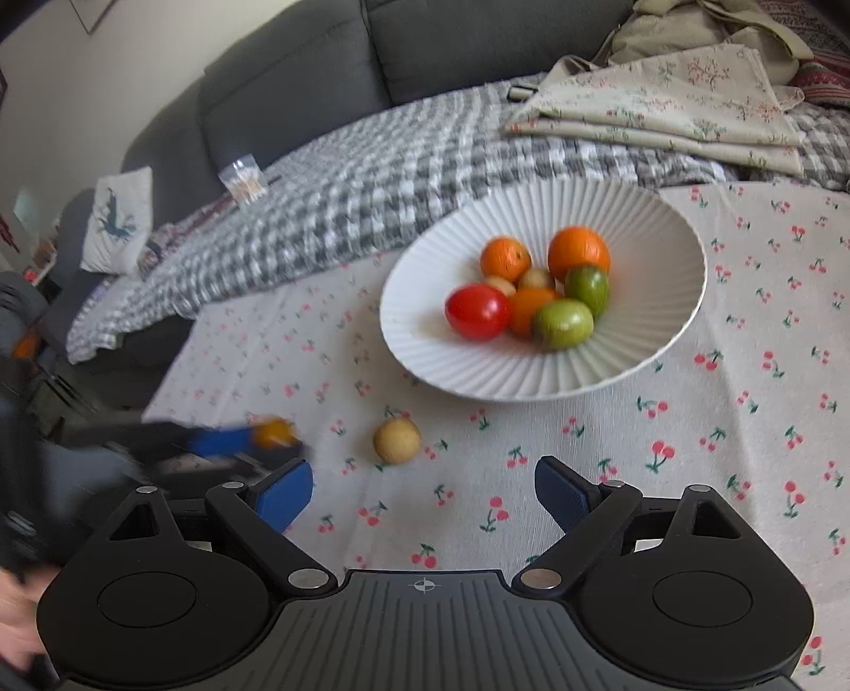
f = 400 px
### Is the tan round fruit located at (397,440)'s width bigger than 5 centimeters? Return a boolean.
False

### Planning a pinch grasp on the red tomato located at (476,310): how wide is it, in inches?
Probably around 1.4 inches.

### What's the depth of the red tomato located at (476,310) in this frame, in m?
Around 0.226 meters.

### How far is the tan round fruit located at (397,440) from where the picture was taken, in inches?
I'd estimate 8.7 inches.

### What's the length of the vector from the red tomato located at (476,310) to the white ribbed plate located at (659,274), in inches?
Straight line: 4.6 inches.

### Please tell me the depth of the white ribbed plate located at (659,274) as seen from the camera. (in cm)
Its depth is about 20.6 centimeters.

